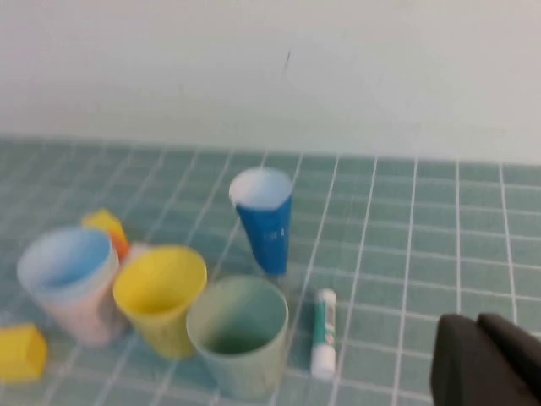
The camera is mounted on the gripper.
Query: Give me the width of the small tube at column 324, row 353, please. (Unit: mm)
Result: 18 millimeters
Query: How long is the small tube at column 324, row 353 physically, in mm?
Result: 80 millimeters
Query: Quick check: how far is the blue cup at column 259, row 190 from the green cup at column 237, row 319, in mm?
Result: 111 millimeters
Query: What is the depth value of the small tube at column 324, row 353, in mm?
Result: 420 millimeters
